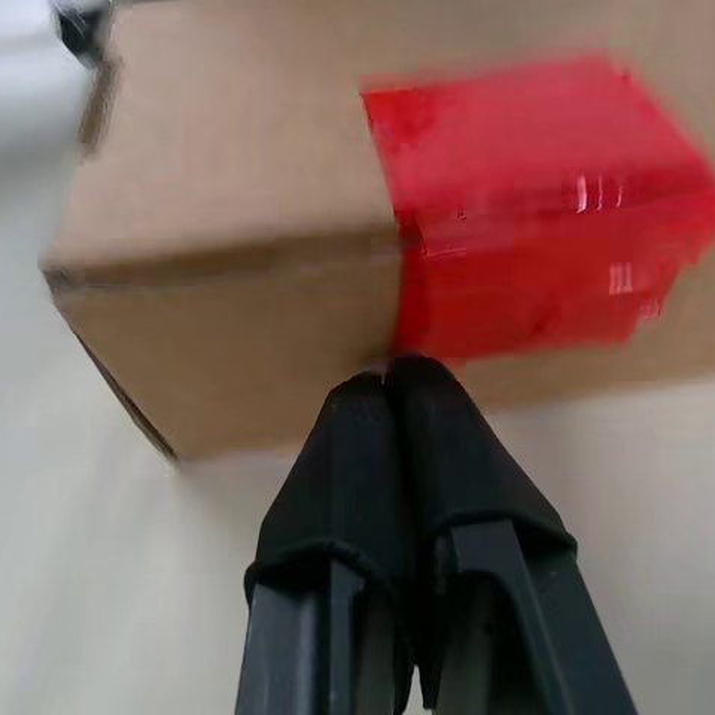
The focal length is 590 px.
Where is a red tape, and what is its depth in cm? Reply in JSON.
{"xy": [554, 201], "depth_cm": 7.4}
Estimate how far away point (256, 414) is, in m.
0.103
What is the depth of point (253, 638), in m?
0.056
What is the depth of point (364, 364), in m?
0.090
